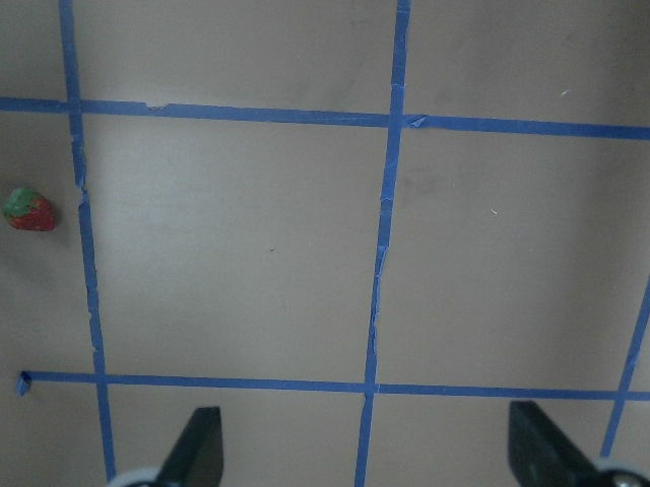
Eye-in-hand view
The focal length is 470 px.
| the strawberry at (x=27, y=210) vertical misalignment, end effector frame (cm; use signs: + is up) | +6.3 |
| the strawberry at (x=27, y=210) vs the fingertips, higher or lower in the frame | higher |
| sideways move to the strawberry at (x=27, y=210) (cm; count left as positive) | +23.6 |
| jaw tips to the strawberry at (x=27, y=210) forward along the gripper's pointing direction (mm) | 193 |
